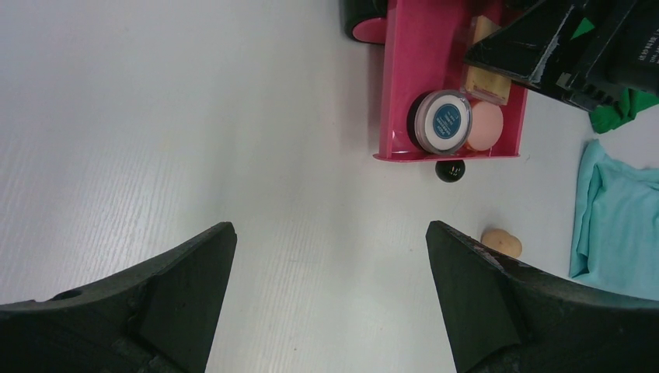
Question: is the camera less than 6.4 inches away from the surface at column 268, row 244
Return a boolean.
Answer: false

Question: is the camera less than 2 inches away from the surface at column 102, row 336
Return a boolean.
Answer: false

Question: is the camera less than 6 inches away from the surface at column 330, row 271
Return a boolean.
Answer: false

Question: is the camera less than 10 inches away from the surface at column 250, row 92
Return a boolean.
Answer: false

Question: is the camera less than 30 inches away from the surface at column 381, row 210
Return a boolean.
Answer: true

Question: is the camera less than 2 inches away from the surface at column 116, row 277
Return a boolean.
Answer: false

